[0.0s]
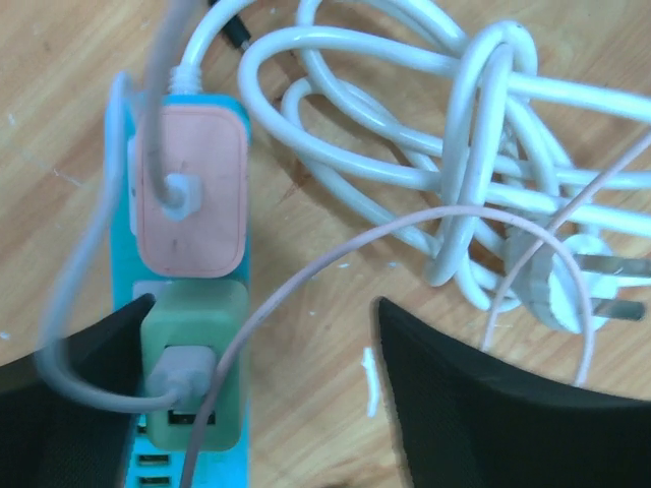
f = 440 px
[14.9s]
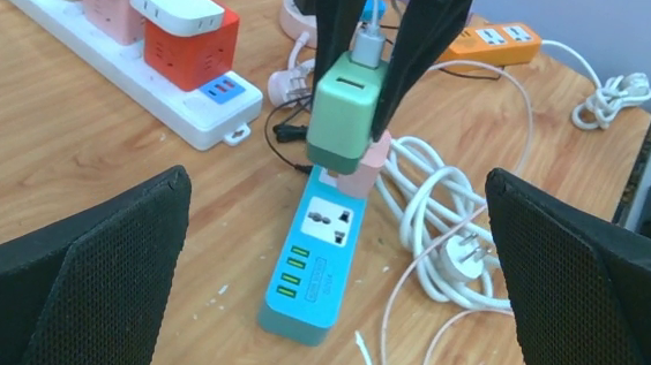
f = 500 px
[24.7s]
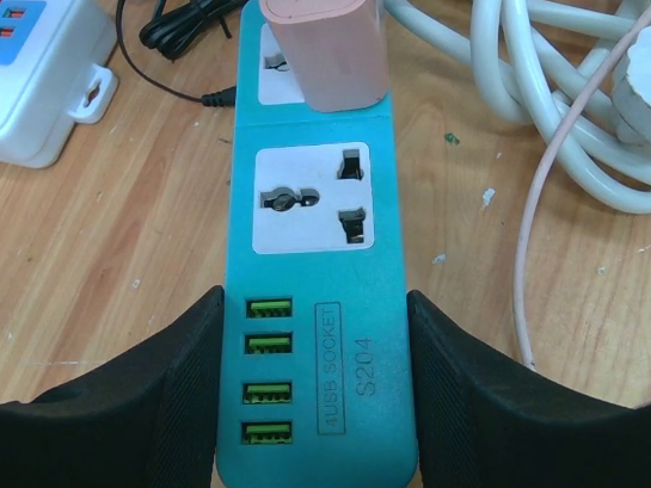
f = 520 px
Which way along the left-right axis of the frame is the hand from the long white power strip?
right

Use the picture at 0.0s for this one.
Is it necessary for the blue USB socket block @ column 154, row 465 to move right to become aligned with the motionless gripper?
Yes

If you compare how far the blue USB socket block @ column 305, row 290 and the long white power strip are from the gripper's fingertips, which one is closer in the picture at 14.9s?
blue USB socket block

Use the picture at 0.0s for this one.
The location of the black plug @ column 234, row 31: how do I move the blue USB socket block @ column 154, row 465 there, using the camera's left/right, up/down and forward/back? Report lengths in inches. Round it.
1 to the right, 7 up, 0 back

